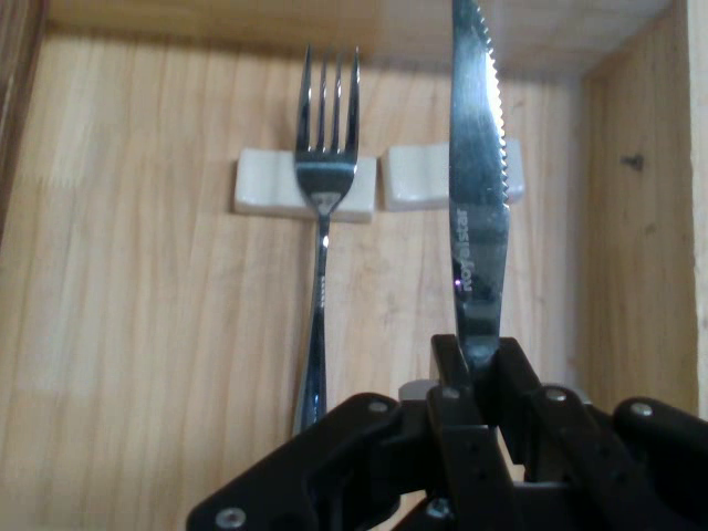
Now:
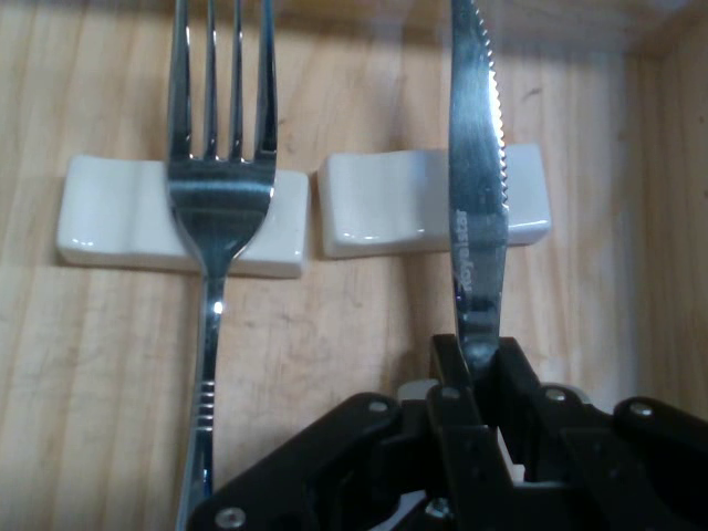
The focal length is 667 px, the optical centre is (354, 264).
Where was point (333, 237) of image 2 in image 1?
[391, 196]
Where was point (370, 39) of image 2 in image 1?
[413, 71]
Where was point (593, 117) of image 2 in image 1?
[559, 121]
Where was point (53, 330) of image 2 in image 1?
[229, 250]
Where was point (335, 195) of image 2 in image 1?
[393, 171]
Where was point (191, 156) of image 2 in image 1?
[309, 148]
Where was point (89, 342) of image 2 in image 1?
[249, 258]
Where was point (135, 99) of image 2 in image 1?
[270, 112]
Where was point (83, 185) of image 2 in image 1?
[247, 166]
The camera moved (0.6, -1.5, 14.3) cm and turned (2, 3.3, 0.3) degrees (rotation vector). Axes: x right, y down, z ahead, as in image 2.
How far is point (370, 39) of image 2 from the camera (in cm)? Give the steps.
Match in image 1: (413, 71)
Lens distortion: small
With the camera's turn undone = (413, 71) rotated by (-2, -3.3, -0.3) degrees = (373, 96)
Disparity in y = 96 - 39 = 57 px
Pixels from centre = 96 - 264 = -168 px
Depth = (focal length * move down - pixels from centre * move ahead) / disparity = (667 * (-1.5) - (-168) * 14.3) / 57 = (-1000.5 - (-2402.4)) / 57 = 1401.9 / 57 = 24.6 cm
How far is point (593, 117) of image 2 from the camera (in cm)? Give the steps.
Match in image 1: (559, 121)
Lens distortion: small
With the camera's turn undone = (559, 121) rotated by (-2, -3.3, -0.3) degrees = (516, 146)
Disparity in x = 516 - 593 = -77 px
Pixels from centre = 516 - 354 = 162 px
Depth = (focal length * move right - pixels from centre * move ahead) / disparity = (667 * 0.6 - 162 * 14.3) / (-77) = (400.2 - 2316.6) / (-77) = -1916.4 / (-77) = 24.9 cm
